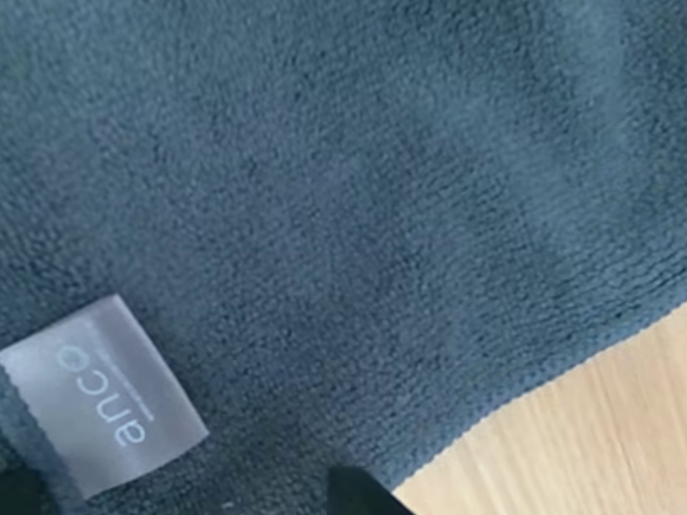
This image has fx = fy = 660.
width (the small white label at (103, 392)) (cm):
2
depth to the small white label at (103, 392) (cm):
9
